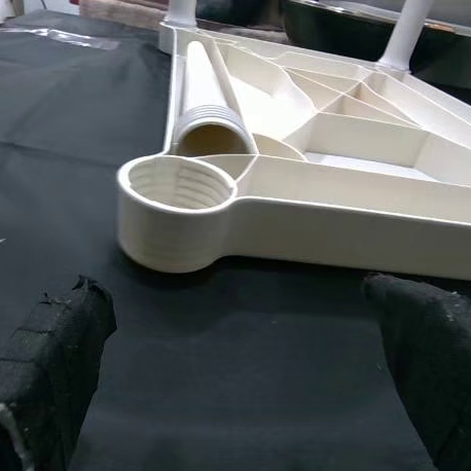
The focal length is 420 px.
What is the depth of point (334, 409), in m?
0.148
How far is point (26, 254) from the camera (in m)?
0.187
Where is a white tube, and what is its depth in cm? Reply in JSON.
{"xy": [409, 26], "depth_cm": 65.0}
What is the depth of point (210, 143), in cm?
23.8
